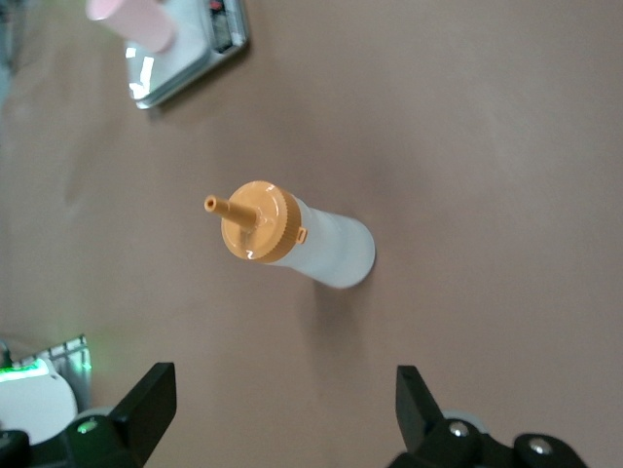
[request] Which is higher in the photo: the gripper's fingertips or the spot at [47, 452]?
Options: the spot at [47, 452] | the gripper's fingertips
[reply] the gripper's fingertips
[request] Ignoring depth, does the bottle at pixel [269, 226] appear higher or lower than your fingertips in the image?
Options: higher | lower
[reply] higher
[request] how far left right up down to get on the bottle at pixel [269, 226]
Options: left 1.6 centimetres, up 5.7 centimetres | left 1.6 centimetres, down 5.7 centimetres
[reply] left 1.6 centimetres, up 5.7 centimetres
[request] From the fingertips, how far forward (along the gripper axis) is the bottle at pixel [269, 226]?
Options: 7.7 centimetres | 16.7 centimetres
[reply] 7.7 centimetres
